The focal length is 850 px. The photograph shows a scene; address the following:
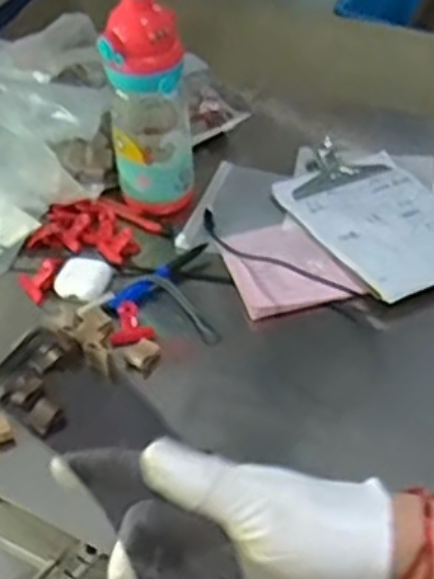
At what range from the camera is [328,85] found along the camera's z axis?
69.91 inches

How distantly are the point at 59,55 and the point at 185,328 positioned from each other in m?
0.38

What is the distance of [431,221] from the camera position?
2.717ft

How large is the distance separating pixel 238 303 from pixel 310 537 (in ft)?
1.45

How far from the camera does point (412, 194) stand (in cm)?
86.1

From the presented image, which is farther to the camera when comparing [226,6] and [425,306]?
[226,6]

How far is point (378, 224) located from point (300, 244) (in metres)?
0.08

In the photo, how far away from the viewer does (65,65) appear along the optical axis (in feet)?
3.15

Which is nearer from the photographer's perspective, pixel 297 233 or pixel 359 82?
pixel 297 233

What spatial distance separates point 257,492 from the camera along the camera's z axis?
345 millimetres

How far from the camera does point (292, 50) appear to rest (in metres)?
1.76

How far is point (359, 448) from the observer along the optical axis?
668mm

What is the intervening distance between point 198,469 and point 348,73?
149.4cm

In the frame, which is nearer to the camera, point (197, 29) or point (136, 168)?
point (136, 168)

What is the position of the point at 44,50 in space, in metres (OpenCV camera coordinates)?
(-0.186, -0.256, 0.973)

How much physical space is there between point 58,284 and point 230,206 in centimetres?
20.0

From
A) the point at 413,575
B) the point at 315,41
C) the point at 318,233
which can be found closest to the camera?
the point at 413,575

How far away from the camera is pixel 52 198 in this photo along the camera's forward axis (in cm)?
86.2

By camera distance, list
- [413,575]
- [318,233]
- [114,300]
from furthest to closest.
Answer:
[318,233]
[114,300]
[413,575]

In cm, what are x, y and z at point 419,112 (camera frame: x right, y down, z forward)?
(39.7, -34.2, 169.2)

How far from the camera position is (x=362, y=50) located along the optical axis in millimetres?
1678

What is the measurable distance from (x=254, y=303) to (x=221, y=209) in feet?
0.47

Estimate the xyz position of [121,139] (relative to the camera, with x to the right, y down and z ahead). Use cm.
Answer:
(-8.9, -13.9, 83.1)
